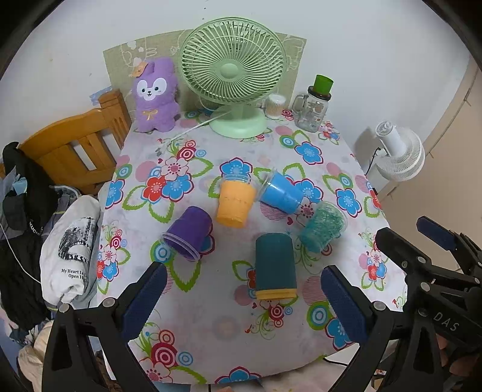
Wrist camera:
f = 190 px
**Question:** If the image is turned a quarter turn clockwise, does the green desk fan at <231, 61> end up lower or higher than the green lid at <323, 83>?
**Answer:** Higher.

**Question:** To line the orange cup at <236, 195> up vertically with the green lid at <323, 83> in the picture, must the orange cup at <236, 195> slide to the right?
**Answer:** Yes.

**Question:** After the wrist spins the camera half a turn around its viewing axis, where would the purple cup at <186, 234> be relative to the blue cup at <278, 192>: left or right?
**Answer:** Right.

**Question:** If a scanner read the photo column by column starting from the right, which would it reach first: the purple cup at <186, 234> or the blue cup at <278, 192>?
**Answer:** The blue cup.

